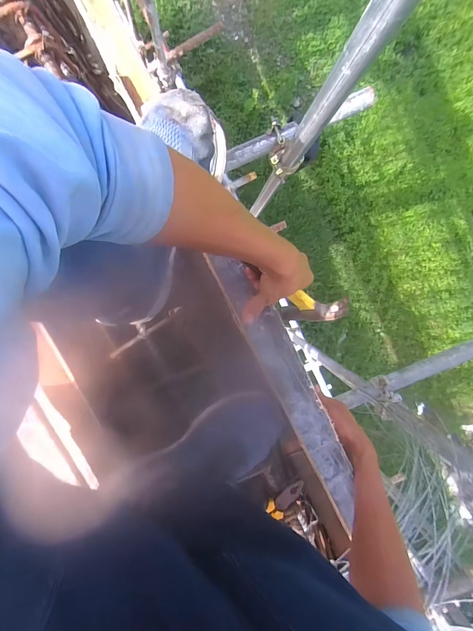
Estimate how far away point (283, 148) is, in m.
0.82
